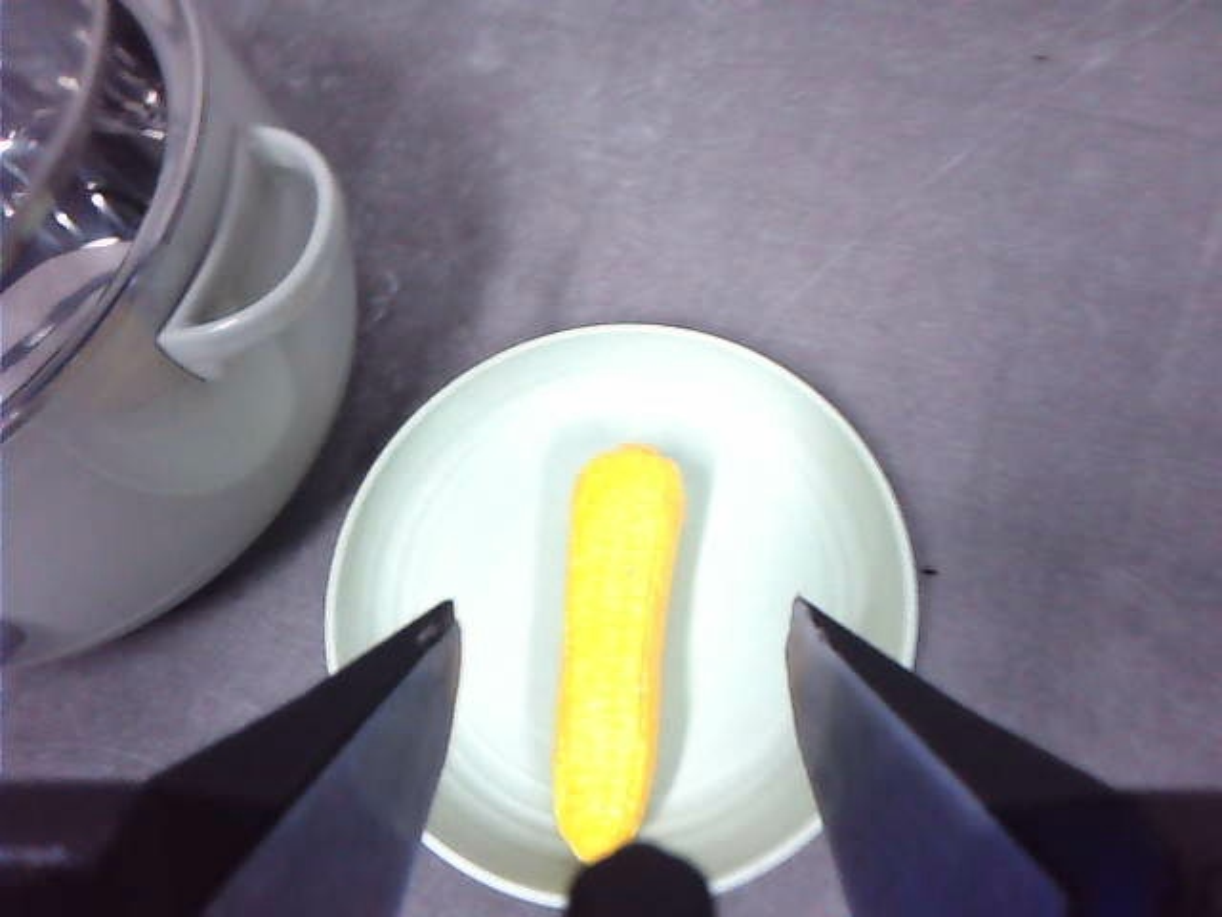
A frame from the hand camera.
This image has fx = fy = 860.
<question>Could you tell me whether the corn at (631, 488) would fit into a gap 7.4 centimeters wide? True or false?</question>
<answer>true</answer>
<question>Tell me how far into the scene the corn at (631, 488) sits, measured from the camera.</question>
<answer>Estimated at 28.8 centimeters.</answer>
